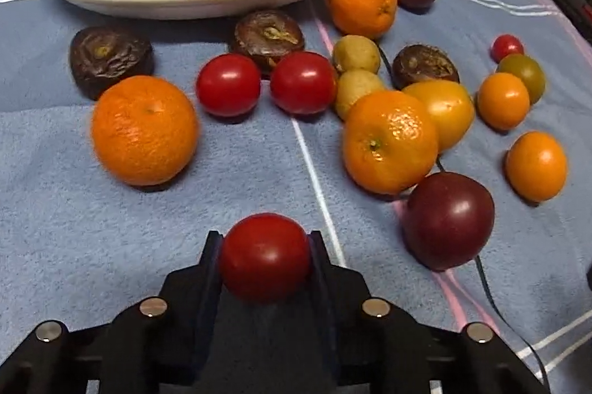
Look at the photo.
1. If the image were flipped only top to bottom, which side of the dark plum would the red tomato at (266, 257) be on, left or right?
Left
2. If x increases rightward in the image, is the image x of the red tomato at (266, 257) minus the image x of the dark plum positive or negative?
Negative
